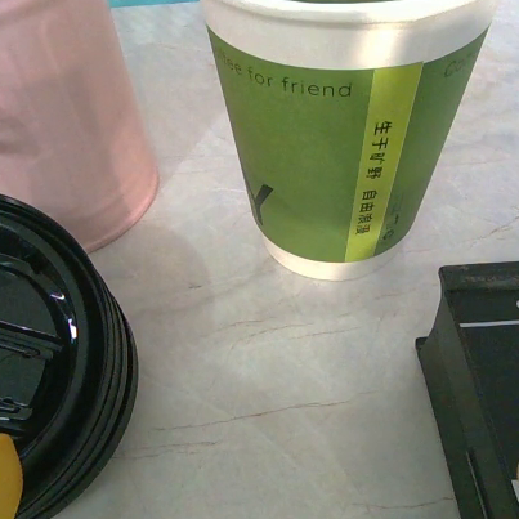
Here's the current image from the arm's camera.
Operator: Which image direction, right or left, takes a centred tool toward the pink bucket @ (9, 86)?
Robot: Left.
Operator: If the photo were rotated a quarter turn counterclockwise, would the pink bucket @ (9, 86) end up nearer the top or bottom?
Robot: Bottom.
